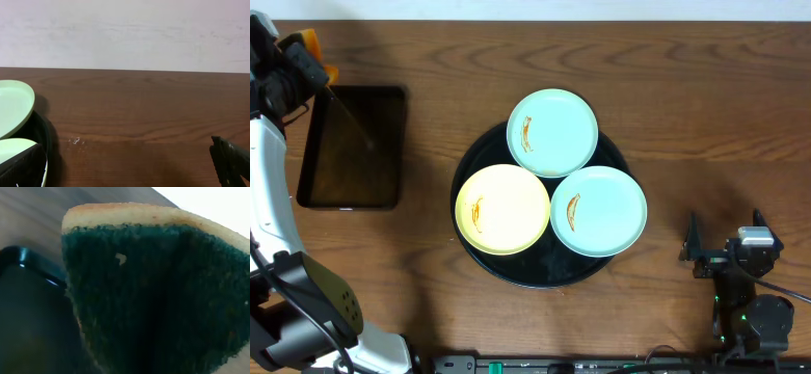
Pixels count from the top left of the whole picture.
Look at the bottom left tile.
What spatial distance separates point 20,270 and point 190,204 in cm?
25.7

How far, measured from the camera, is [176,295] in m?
0.068

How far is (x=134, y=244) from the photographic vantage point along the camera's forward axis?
65 millimetres

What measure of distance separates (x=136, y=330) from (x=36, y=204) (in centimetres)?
33.0

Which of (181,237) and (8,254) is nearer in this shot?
(181,237)

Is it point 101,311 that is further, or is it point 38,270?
point 38,270

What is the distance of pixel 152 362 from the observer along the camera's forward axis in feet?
0.230

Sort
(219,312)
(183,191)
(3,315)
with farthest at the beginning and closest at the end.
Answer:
(183,191) → (3,315) → (219,312)

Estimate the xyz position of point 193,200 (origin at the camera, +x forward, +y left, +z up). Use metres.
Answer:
(0.410, -0.101, 0.119)

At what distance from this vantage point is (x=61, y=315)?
13.07 inches

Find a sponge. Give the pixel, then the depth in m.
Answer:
(167, 297), 0.069 m

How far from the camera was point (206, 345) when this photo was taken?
0.219 ft

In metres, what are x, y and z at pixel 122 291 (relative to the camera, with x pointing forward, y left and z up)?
(0.067, 0.001, -0.003)

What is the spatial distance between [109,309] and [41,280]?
0.282 m

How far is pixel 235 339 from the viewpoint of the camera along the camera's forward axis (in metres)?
0.066

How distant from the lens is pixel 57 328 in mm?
327

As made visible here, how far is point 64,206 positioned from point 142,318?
33.3cm

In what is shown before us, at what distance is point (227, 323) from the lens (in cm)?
6.5
